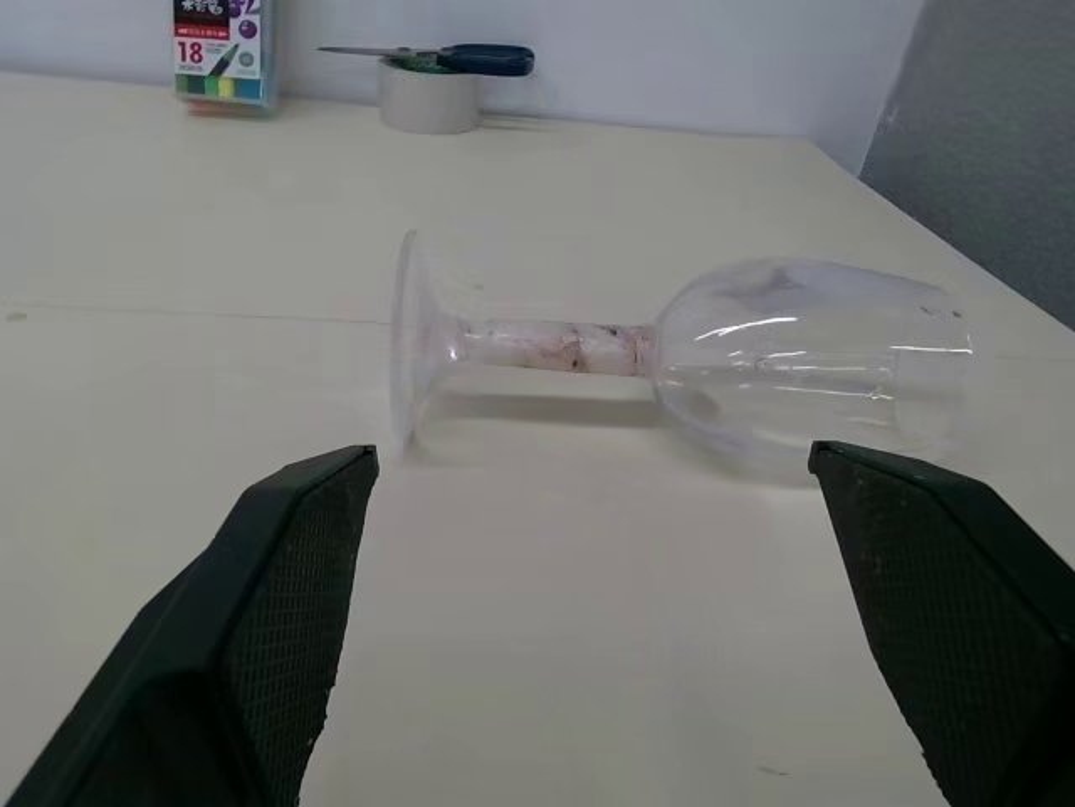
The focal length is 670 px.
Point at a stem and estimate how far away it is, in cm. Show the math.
Location: (509, 343)
Edges: (464, 342), (650, 352)
Span in pixels = √((650 − 464)² + (352 − 342)²) = 186 px
Actual span ≈ 6.2 cm
Distance = focal length × actual span / span in pixels = 670 × 6.2 / 186 = 22.3 cm
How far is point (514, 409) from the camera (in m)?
0.25
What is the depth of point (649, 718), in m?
0.15
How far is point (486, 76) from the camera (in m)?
0.53
